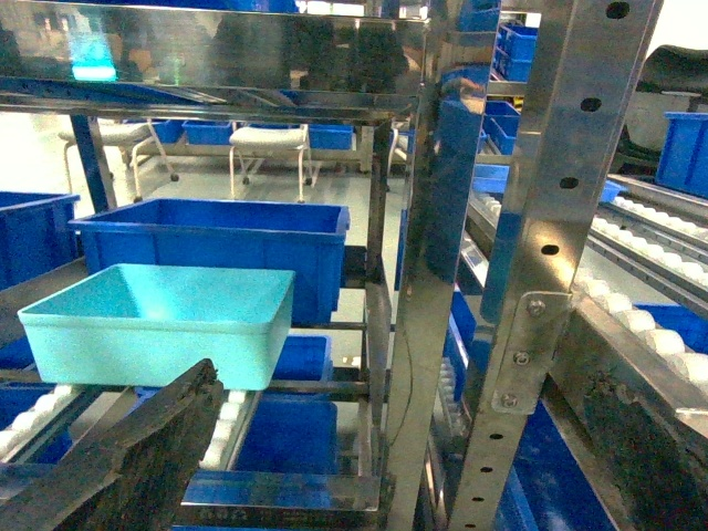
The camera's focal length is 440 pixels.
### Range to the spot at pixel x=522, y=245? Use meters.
0.316 meters or so.

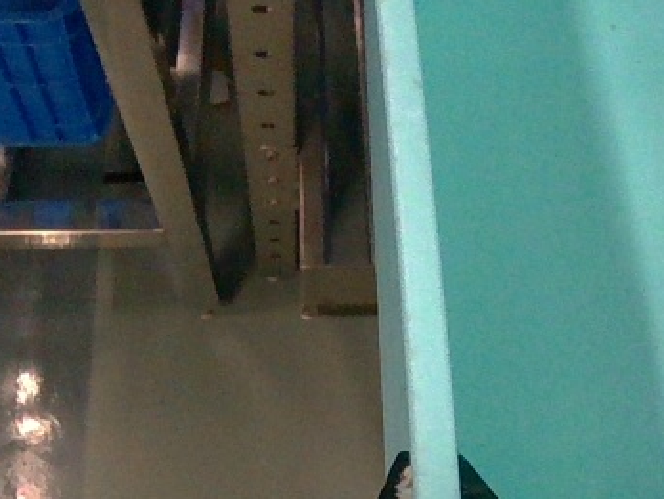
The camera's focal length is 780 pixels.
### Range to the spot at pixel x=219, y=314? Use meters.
1.013 meters or so.

